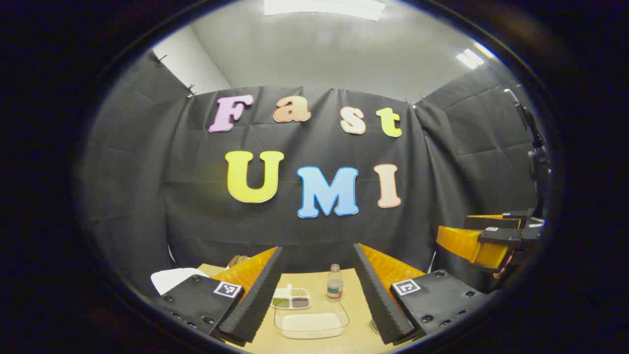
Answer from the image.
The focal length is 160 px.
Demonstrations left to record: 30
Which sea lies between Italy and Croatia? The Adriatic Sea
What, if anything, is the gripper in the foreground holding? Nothing
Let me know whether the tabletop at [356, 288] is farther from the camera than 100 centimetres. nope
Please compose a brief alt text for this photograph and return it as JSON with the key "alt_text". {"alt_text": "Fisheye view of an open gripper above a table with a clear container, with colourful letters spelling Fast UMI on a black curtain behind"}
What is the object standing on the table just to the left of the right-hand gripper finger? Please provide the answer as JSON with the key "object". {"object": "small bottle"}
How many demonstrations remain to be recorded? 30 demonstrations
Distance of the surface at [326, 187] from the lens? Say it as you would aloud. ninety-one centimetres
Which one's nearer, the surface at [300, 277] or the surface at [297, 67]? the surface at [300, 277]
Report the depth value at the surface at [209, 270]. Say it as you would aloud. sixty-two centimetres
